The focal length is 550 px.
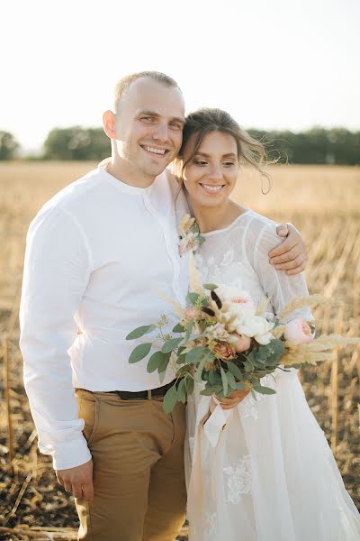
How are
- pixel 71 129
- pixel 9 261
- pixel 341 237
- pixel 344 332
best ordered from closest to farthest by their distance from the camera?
pixel 344 332, pixel 9 261, pixel 341 237, pixel 71 129

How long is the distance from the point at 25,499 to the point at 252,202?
15408 millimetres

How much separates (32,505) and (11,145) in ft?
190

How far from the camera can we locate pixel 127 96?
2.78 meters

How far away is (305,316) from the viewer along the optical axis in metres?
2.81

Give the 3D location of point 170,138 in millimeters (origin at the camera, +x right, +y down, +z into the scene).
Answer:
(-48, -671, 2799)

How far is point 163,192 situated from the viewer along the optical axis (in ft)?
10.0

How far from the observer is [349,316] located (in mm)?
7984

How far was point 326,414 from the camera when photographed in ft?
17.0

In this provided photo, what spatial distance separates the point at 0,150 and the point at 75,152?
821 cm

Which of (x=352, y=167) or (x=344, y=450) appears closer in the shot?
(x=344, y=450)

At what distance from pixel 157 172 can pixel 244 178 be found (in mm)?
24382

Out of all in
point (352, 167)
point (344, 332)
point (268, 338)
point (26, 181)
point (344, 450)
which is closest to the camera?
point (268, 338)

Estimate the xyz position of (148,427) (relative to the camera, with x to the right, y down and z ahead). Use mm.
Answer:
(-157, 773, 2707)

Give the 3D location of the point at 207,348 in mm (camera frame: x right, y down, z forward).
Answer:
(111, 314, 2219)

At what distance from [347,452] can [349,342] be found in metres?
2.80

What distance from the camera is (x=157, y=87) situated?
2744mm

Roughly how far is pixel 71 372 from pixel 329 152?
173ft

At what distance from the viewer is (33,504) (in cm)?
393

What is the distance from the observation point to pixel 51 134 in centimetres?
6262

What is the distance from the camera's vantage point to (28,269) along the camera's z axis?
250cm

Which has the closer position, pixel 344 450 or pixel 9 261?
pixel 344 450
